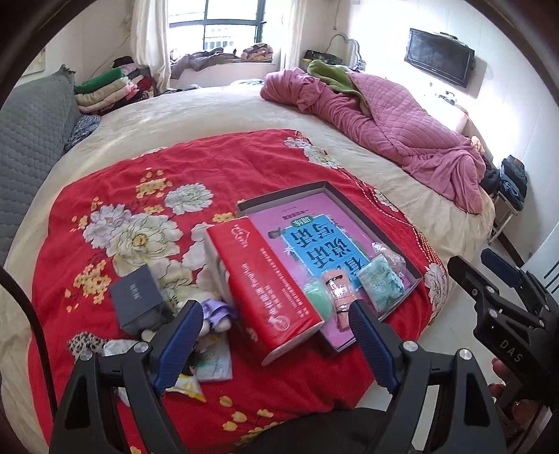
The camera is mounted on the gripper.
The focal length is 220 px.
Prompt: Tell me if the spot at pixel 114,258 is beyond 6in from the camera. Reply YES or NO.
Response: YES

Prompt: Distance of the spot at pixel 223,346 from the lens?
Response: 9.6in

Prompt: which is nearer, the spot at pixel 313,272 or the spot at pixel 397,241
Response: The spot at pixel 313,272

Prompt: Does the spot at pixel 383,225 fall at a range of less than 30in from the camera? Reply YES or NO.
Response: YES

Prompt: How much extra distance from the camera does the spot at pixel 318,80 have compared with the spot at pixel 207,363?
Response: 24.1in

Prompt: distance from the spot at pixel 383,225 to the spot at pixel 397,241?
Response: 2.0in

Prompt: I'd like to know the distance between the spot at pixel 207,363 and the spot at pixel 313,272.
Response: 8.5in

